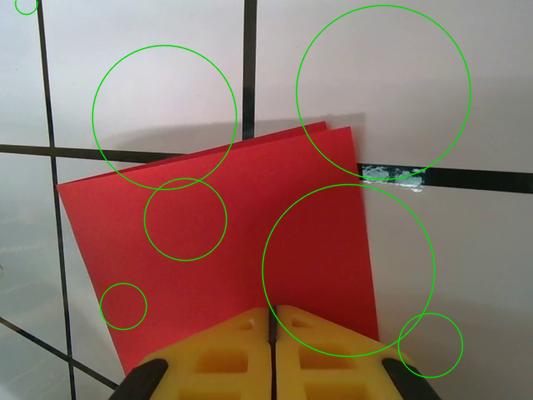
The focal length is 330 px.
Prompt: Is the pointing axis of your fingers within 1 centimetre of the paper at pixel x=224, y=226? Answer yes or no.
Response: no

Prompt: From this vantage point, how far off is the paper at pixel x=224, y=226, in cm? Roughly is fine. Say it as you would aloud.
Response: nine centimetres

